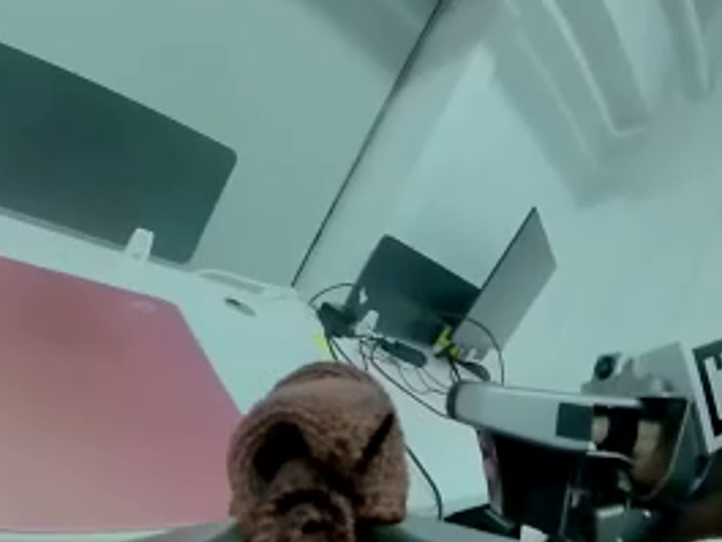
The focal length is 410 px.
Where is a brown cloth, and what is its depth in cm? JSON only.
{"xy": [317, 458], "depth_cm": 9.1}
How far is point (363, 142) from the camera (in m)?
1.127
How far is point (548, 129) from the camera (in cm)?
125.2
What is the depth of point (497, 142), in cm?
114.2
